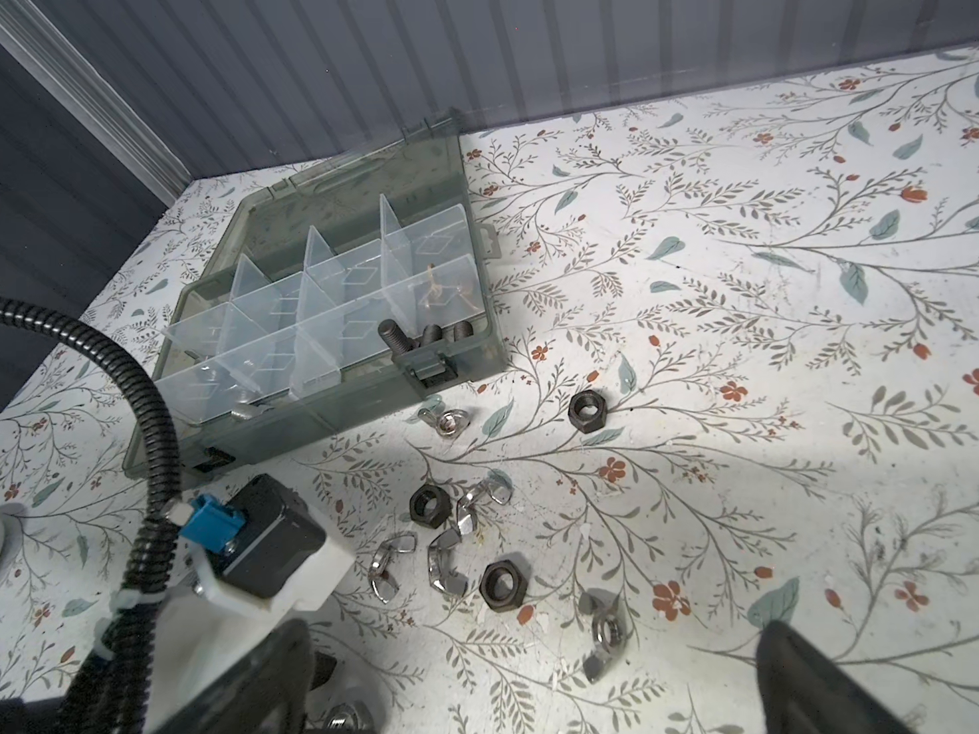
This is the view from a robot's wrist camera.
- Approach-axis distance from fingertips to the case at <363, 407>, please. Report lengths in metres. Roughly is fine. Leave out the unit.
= 0.23
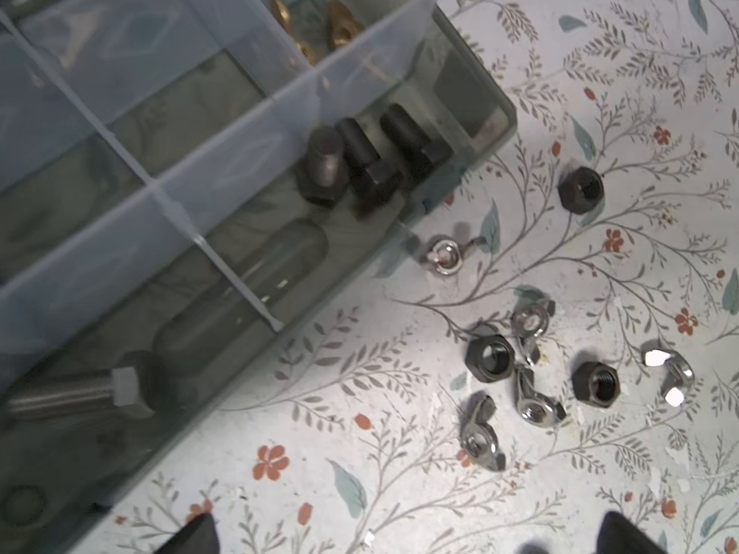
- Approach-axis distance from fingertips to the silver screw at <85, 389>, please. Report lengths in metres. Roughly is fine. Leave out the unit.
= 0.06
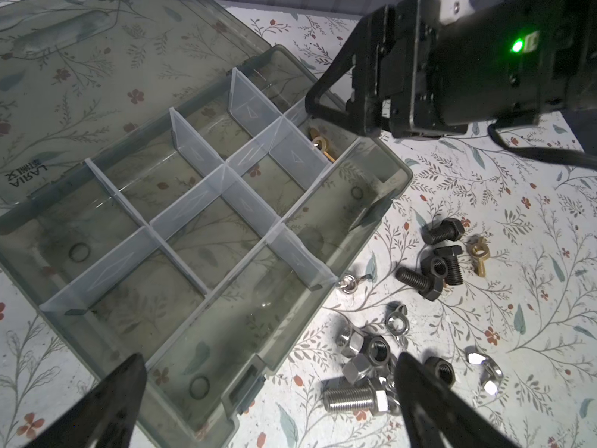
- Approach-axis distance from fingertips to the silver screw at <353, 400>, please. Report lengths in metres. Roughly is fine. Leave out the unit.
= 0.06
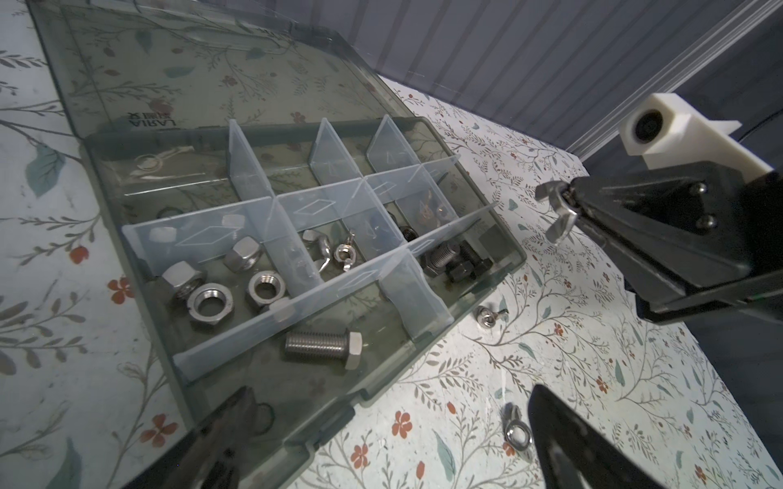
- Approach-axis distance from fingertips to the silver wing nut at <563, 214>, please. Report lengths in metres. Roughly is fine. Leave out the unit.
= 0.08
